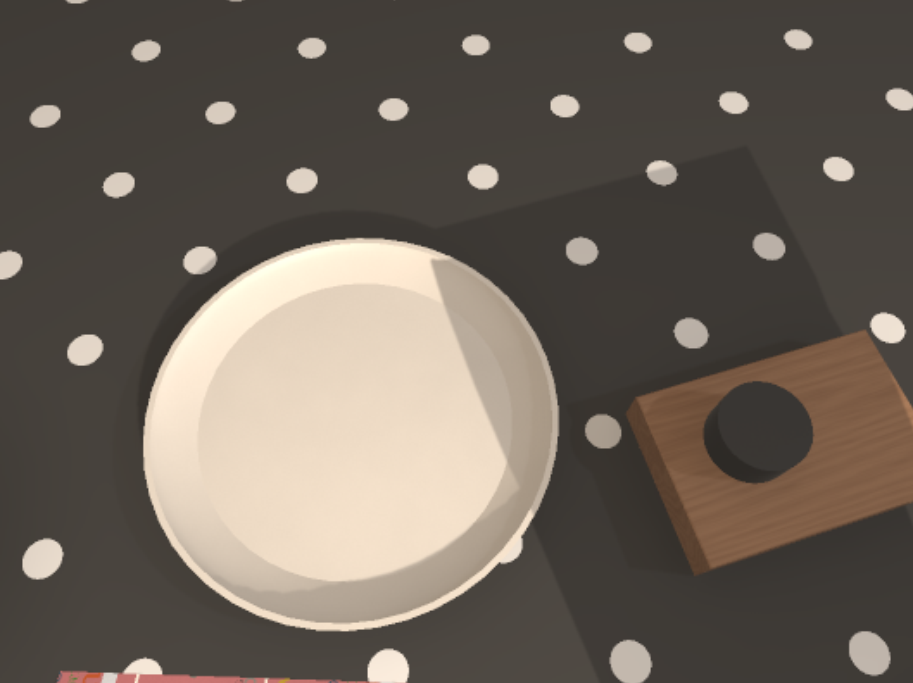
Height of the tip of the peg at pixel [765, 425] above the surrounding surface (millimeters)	16
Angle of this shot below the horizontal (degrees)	64
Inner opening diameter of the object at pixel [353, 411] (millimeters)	145
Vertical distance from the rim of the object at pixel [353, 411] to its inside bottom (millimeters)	9
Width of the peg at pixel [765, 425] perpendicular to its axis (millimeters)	31
